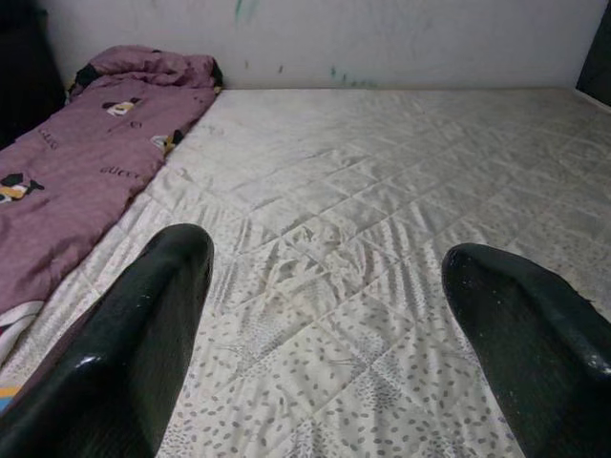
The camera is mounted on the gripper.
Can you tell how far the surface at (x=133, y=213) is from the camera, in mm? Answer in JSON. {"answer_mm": 772}
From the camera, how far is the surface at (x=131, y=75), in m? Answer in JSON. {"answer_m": 1.291}
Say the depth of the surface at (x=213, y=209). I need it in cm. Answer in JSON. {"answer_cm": 77.4}
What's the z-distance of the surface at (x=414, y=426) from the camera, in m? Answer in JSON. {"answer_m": 0.425}
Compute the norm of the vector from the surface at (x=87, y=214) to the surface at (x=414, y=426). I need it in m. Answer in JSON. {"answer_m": 0.665}
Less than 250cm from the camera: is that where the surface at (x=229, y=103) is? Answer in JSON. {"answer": true}
